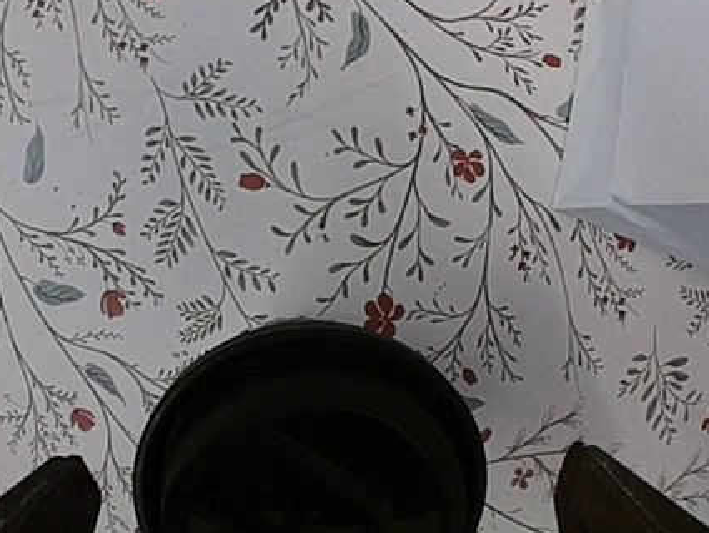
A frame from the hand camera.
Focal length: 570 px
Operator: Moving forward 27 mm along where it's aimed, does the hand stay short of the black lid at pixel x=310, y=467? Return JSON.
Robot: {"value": false}
